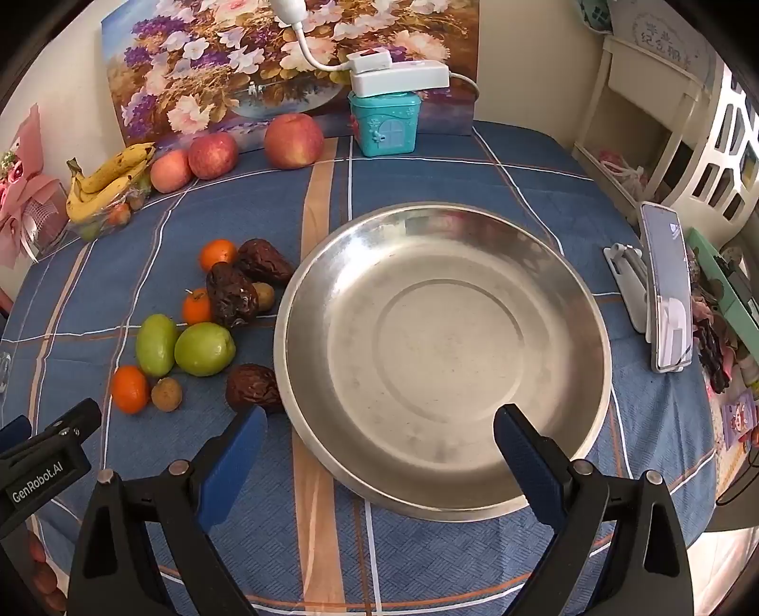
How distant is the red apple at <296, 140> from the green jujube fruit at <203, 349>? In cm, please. 25.6 cm
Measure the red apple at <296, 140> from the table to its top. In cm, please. 6.0 cm
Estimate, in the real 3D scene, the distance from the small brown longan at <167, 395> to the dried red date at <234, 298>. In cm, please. 8.9 cm
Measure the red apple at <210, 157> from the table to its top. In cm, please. 5.5 cm
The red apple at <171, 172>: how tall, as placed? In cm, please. 5.1 cm
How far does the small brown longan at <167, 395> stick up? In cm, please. 1.8 cm
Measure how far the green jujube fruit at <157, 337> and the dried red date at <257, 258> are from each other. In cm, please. 10.3 cm
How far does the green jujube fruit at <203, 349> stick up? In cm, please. 2.7 cm
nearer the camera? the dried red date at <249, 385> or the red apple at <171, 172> the dried red date
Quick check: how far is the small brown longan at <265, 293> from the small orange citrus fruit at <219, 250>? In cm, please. 6.8 cm
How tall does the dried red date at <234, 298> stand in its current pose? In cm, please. 4.1 cm
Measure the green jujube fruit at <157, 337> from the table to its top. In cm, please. 3.0 cm
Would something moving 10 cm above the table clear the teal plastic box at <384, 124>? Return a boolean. true
